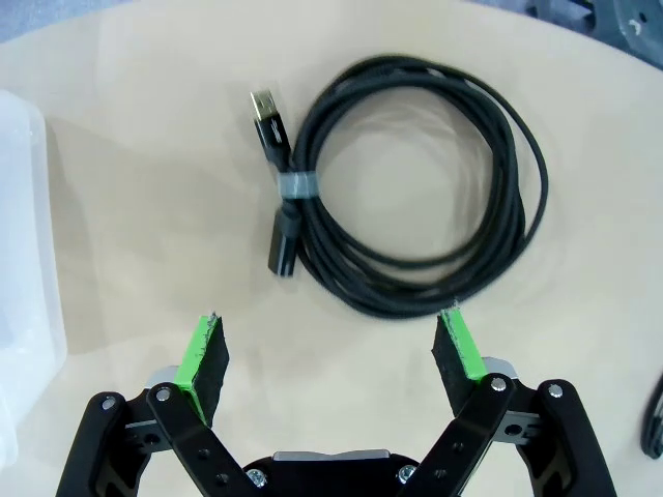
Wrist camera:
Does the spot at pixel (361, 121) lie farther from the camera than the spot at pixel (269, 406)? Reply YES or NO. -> NO.
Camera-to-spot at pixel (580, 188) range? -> The image puts the spot at pixel (580, 188) at a depth of 199 mm.
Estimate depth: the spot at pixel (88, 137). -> The spot at pixel (88, 137) is at a depth of 179 mm.
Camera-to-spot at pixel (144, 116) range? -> The camera is separated from the spot at pixel (144, 116) by 179 mm.
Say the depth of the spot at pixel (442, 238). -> Looking through the camera, the spot at pixel (442, 238) is about 201 mm away.
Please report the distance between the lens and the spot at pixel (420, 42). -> The distance between the camera and the spot at pixel (420, 42) comes out to 179 mm.
